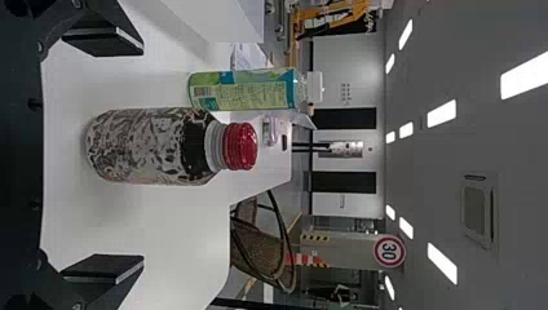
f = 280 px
Input: I'd like to know the width of the bottle.
Output: Around 0.059 m across.
Input: how long the bottle in real life
Output: Maybe 0.135 m.
Input: Find the distance between the bottle and the camera.
Output: Approximately 0.206 m.
